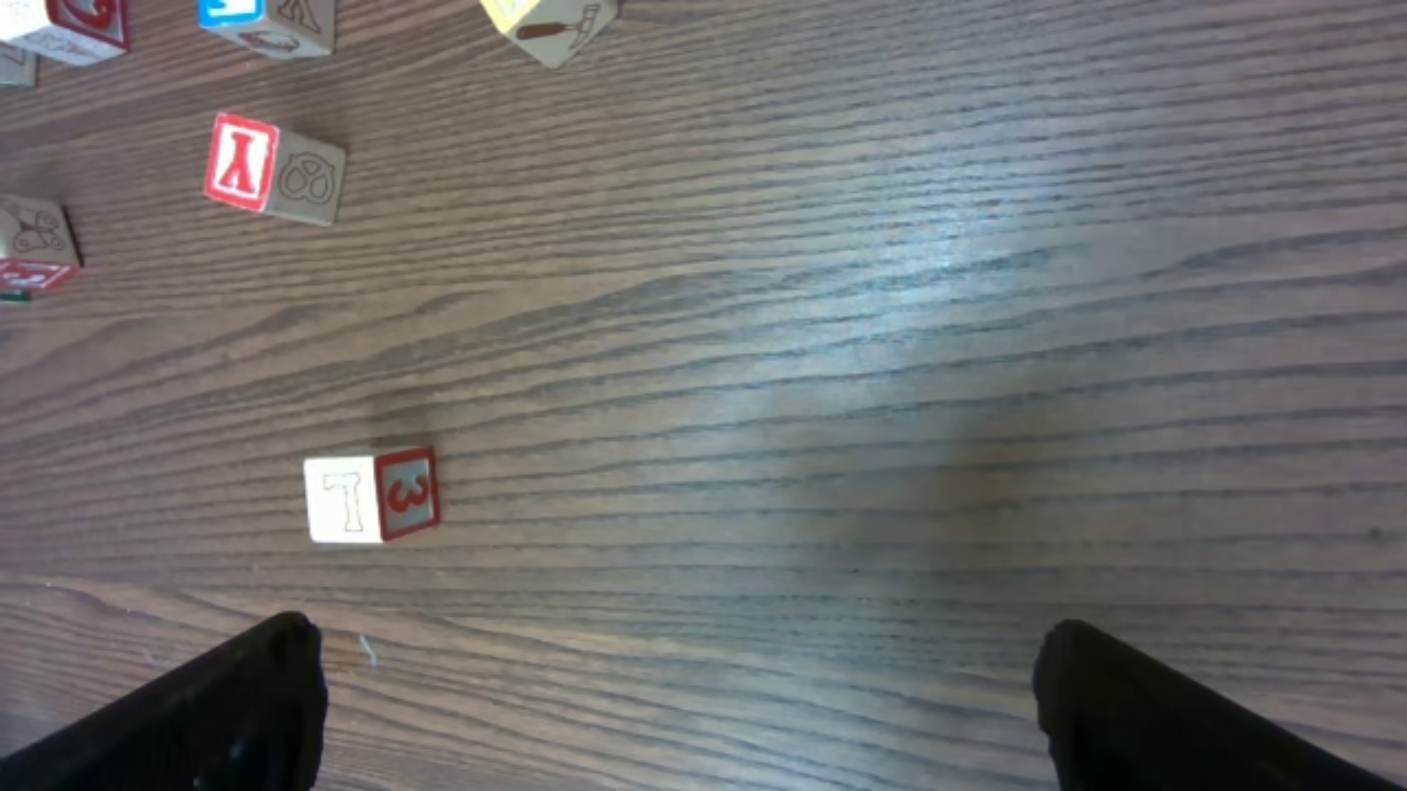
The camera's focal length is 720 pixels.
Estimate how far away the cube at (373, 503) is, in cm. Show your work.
Physical span ~ 2.9 cm
Edges: (368, 455), (377, 542)
Span in the image = sqrt((377 - 368)**2 + (542 - 455)**2) = 87 px
Distance from the camera = focal length * physical span / span in the image = 720 * 2.9 / 87 = 24.0 cm
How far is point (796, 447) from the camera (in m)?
0.217
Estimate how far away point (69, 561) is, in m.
0.332
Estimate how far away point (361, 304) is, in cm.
26.7
